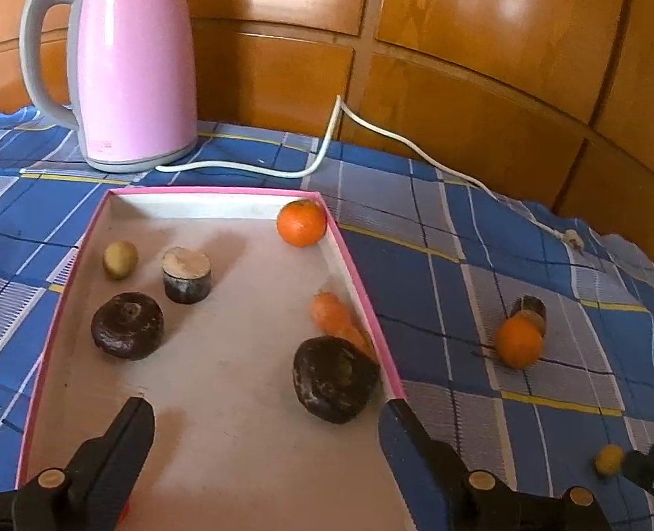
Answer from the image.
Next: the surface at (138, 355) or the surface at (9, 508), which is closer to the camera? the surface at (9, 508)
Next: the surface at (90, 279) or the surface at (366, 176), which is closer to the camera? the surface at (90, 279)
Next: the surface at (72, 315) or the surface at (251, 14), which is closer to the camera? the surface at (72, 315)
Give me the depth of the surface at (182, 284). 22.2 centimetres
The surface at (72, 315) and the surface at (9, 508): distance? 16.8 centimetres
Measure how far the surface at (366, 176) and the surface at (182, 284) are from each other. 29.6 centimetres
